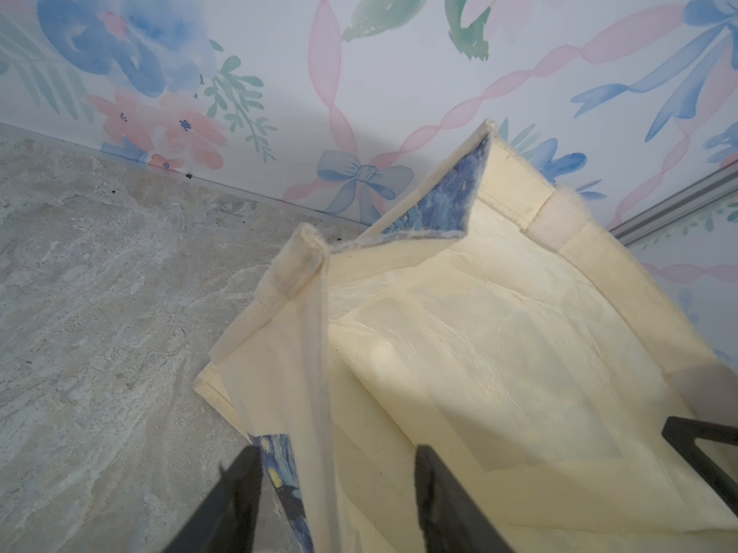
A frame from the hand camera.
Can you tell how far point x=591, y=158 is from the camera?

49.8 centimetres

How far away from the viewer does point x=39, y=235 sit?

28.0 centimetres

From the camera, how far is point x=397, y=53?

33.5 centimetres

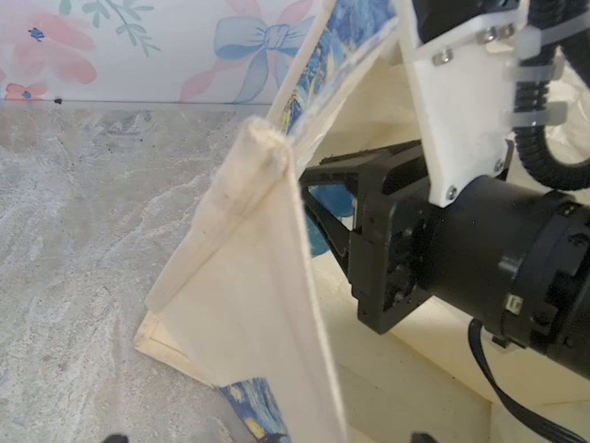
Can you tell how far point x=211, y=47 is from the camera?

42.2 centimetres

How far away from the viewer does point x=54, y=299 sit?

29.9 centimetres

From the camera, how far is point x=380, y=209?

15.7 centimetres

